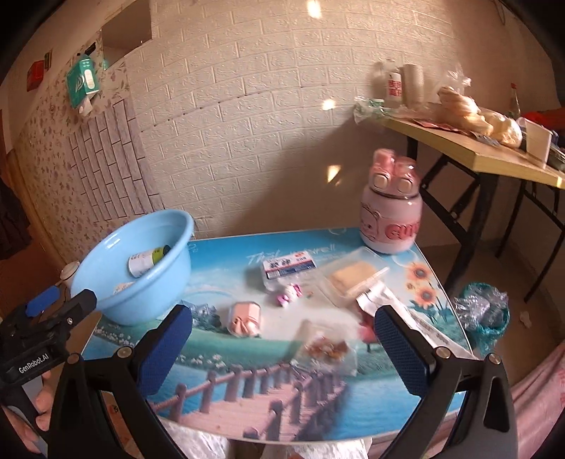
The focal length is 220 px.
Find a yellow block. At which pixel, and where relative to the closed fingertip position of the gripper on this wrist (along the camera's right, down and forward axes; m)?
(350,277), offset (0.093, 0.013, 0.164)

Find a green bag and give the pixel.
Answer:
[488, 316]

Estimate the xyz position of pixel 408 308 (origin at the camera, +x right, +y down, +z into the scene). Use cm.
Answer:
(16.2, 8.6, 23.8)

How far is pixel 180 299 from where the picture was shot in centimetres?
31.2

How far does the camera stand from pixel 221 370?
0.211m

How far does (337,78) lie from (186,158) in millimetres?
656

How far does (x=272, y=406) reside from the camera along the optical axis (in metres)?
0.172

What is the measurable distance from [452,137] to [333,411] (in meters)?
0.425

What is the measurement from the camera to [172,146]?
2.423ft

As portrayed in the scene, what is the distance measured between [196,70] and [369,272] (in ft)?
2.763

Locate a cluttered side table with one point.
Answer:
[494, 155]

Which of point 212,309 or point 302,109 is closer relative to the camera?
point 212,309

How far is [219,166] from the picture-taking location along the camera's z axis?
0.796 m

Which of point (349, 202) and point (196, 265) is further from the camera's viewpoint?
point (349, 202)

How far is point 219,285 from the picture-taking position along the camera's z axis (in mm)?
330

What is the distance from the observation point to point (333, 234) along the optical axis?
1.319 ft

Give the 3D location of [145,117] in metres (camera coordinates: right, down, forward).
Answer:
(-0.576, -0.522, 0.649)

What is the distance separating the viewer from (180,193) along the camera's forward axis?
87.1cm

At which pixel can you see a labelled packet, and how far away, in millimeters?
(288,268), 306 millimeters

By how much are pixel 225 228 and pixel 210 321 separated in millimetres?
746

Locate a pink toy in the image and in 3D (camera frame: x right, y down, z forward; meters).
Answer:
[245, 320], at (-0.044, 0.091, 0.240)

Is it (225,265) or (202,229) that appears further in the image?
(202,229)

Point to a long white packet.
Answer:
(406, 318)
